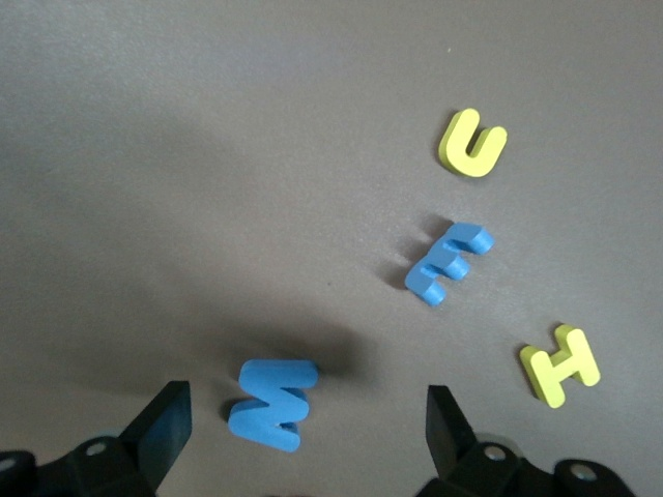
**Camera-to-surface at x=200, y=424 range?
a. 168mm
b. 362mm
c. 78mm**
a

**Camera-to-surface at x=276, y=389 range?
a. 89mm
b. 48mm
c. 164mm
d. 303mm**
c

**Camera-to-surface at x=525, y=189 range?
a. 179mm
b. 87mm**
a

